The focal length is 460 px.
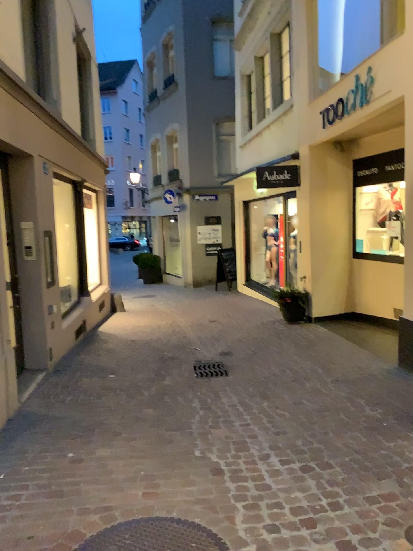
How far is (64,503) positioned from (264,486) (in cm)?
109

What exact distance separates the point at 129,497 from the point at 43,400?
1.83 m

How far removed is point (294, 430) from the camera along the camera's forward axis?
330cm

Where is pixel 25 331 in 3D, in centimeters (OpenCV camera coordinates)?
(-163, 56, 414)

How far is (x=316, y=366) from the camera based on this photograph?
4.73 metres

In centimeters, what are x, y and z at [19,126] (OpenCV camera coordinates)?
(-179, -137, 438)

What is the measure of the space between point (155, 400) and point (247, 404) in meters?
0.81

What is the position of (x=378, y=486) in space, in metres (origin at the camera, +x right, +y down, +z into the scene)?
(0.95, 1.19, 2.51)

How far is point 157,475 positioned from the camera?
8.87 ft

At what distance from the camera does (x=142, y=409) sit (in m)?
3.80

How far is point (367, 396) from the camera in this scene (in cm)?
387

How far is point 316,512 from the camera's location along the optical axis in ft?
7.53

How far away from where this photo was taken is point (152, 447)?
3080 mm

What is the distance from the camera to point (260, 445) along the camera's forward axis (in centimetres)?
309

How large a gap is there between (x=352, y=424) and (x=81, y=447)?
194cm

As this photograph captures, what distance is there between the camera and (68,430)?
11.1 feet
